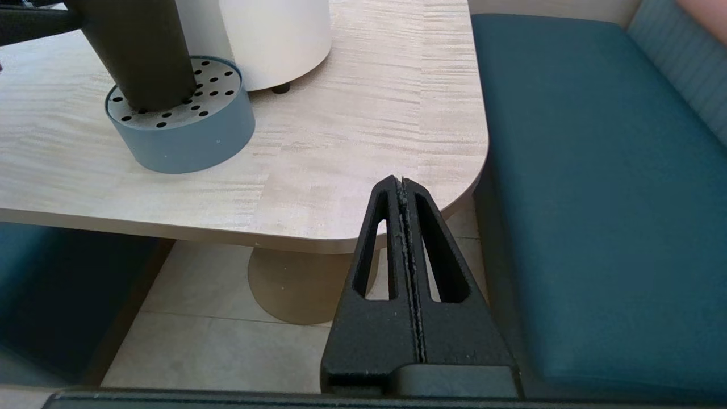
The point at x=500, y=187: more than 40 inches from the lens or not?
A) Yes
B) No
B)

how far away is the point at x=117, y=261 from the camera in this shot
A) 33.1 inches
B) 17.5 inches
A)

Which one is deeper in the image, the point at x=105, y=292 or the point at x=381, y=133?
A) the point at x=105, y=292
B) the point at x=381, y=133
A)

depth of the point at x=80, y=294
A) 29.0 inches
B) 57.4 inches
A)

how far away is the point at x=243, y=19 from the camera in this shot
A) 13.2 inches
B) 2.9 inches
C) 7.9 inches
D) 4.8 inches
A)

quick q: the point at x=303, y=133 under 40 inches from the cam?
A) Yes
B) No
A)

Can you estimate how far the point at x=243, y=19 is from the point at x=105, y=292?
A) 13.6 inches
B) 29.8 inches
B)

